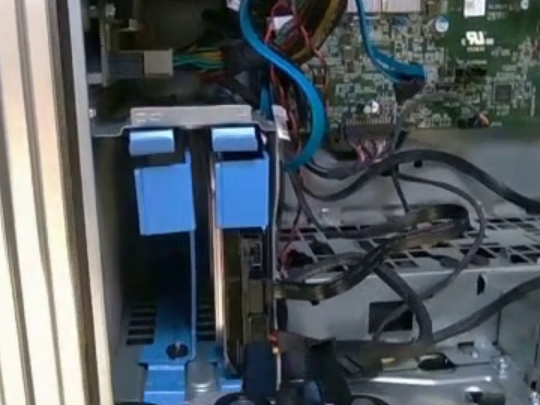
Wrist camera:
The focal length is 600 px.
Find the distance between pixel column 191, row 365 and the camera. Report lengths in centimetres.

26.6

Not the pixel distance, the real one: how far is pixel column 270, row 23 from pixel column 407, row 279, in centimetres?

14.9

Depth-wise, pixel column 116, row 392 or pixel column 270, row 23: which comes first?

pixel column 116, row 392

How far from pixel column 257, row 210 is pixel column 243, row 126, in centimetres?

3.3

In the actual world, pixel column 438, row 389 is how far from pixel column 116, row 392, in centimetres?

15.8

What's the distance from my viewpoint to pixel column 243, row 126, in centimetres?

22.1

